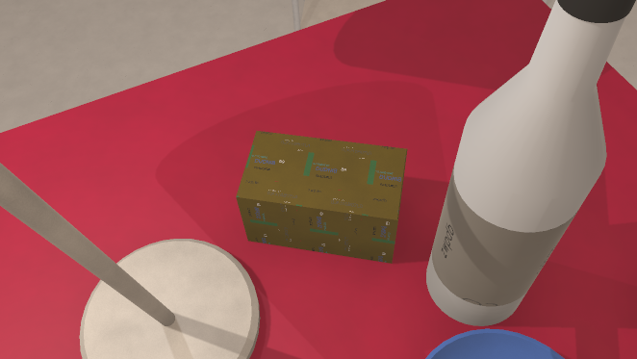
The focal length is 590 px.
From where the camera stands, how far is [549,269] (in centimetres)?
49.6

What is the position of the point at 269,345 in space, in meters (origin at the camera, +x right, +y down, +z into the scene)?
(-0.038, 0.130, 0.467)

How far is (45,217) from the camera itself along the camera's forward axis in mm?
237

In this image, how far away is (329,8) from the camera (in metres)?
1.942

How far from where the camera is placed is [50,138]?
593 mm

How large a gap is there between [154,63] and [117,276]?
5.327 ft

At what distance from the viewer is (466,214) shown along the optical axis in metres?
0.364

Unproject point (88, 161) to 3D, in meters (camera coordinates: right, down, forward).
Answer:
(-0.228, -0.018, 0.575)

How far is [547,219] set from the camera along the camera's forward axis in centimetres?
33.6

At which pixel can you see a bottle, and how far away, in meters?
(533, 146), 0.303 meters

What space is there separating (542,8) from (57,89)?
1.543m

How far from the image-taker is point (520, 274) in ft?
1.296

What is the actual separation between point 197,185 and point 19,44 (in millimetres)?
1683

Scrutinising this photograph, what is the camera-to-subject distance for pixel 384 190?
0.457 metres

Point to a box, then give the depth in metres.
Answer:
[322,195], 0.456 metres

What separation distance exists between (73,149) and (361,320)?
0.332 metres
